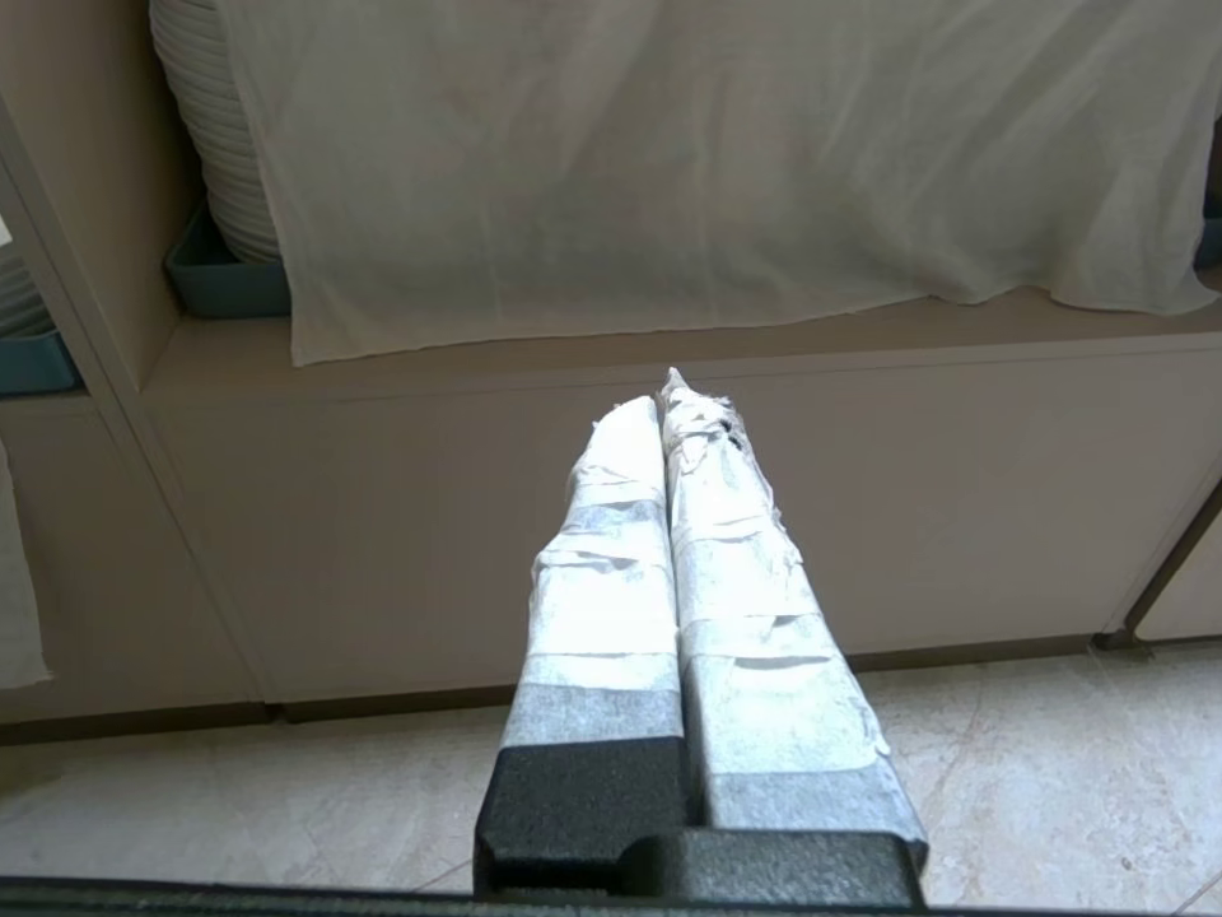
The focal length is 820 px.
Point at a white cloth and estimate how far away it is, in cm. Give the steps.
Position in the image: (587, 167)
Edges: (265, 182), (1204, 182)
Size in the image = 1204 - 265 = 939 px
Actual size: about 63.8 cm
Distance = focal length * actual size / size in the image = 820 * 63.8 / 939 = 55.7 cm
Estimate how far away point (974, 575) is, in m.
0.729
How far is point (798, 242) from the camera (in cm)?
57.8
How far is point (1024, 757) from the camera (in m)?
0.761
